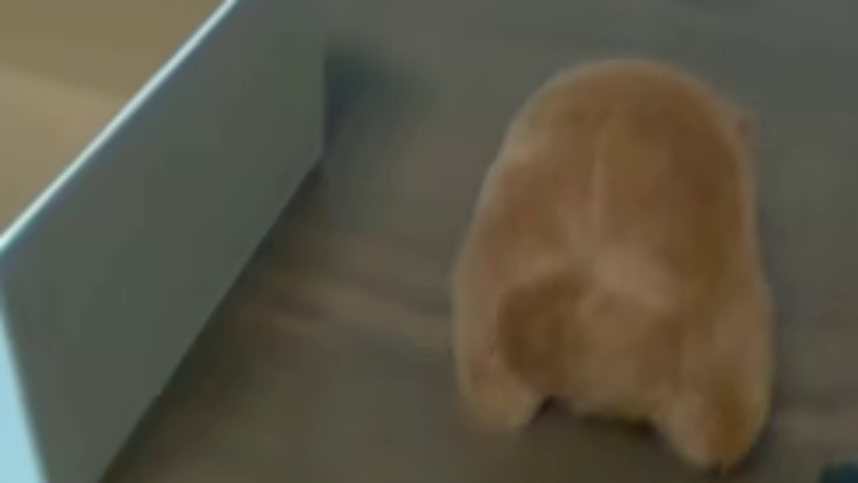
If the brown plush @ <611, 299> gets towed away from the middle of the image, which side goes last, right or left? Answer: left
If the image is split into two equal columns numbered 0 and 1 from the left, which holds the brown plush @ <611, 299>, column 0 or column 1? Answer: column 1
